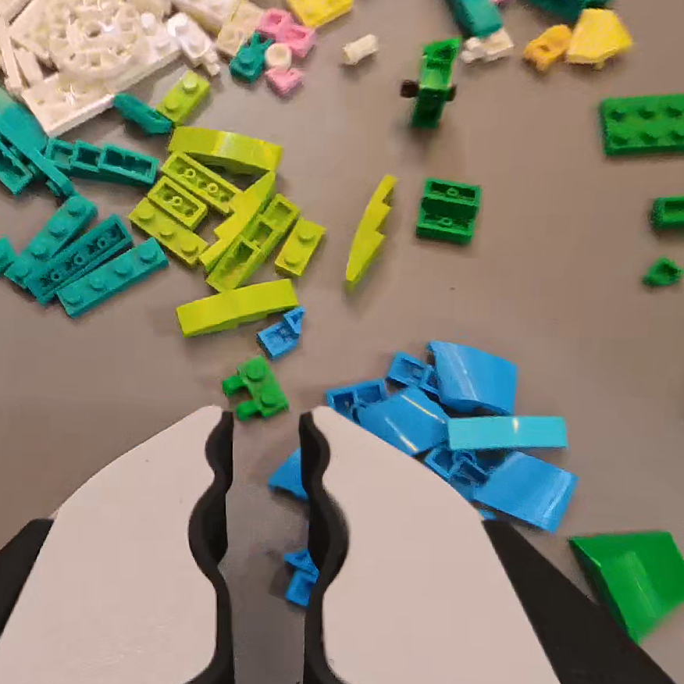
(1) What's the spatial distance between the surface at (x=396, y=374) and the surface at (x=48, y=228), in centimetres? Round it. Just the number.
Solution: 11
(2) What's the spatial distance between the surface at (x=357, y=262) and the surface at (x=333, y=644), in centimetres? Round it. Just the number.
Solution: 12
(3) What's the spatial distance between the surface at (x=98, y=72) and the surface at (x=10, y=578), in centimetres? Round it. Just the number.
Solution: 16
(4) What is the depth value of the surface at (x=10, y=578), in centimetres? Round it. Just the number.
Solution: 8
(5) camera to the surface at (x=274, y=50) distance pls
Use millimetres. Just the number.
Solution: 206
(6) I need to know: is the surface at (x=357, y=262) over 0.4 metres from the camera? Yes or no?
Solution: No
